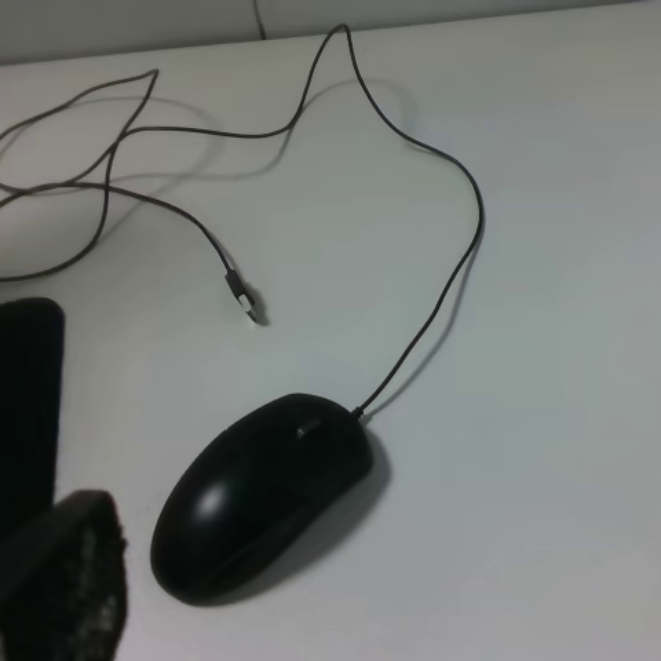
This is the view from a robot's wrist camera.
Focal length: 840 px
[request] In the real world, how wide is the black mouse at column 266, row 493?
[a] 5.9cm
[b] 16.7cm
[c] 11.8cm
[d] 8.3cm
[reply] a
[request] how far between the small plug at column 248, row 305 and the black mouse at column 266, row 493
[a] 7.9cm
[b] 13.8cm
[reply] b
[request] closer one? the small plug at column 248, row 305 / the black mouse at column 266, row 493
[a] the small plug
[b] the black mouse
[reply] b
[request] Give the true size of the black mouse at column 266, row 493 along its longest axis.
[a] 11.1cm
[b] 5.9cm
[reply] a
